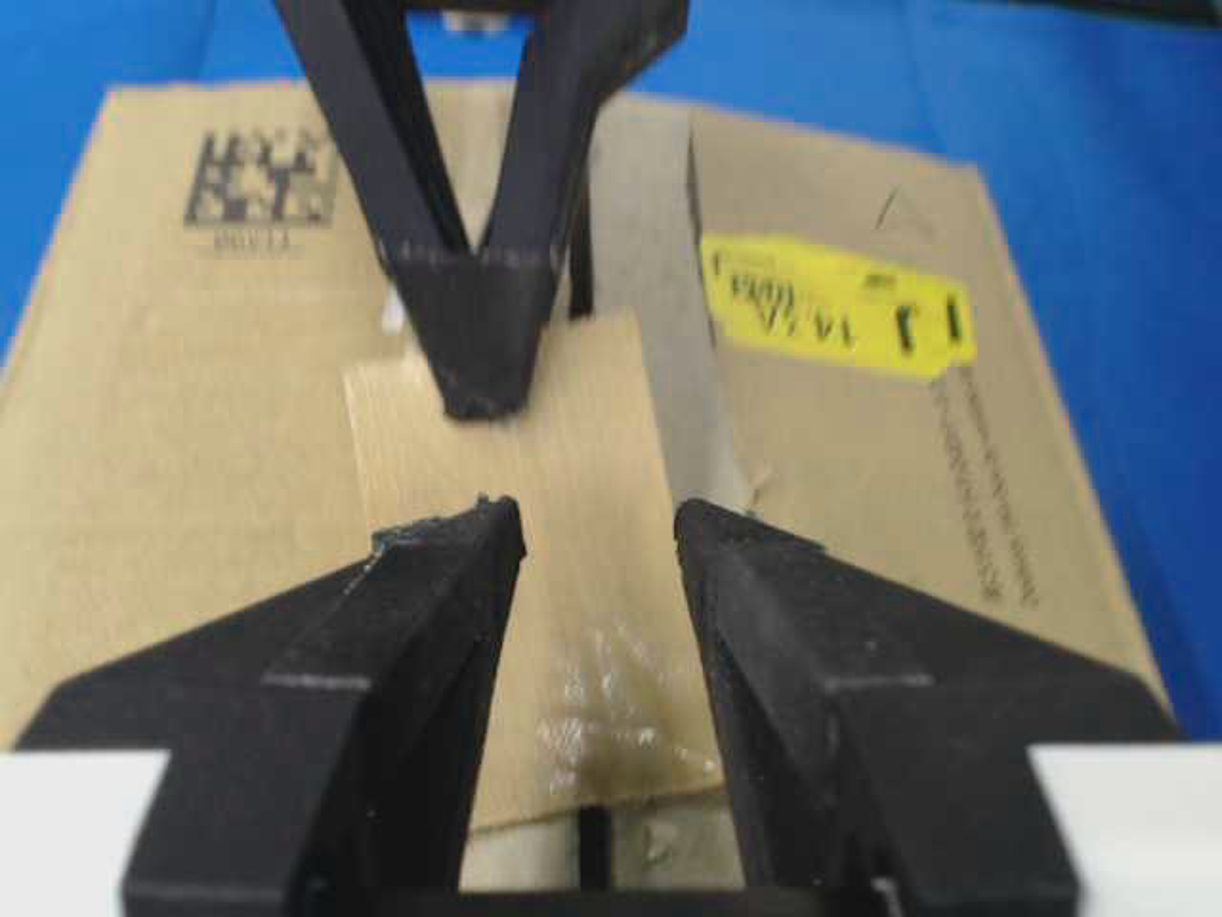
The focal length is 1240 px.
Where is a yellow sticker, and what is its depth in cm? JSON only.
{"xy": [829, 308], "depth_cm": 26.2}
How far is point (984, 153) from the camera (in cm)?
50.1
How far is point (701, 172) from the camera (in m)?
0.281
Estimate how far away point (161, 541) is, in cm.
20.4
